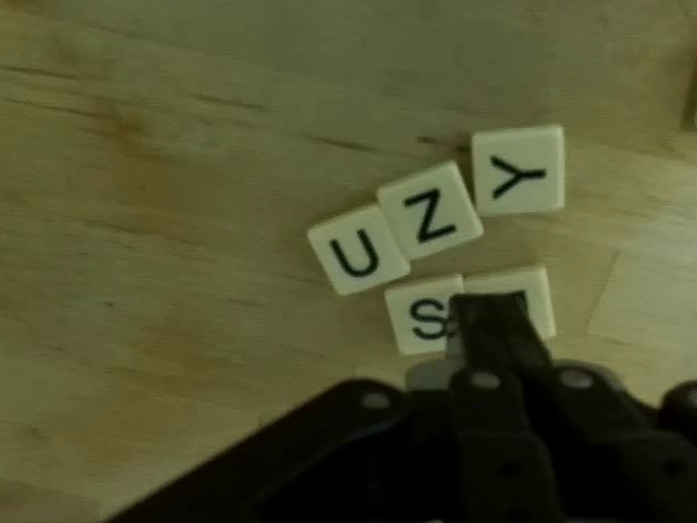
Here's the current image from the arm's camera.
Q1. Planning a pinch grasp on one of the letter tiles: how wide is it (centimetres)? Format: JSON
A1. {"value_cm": 1.8}

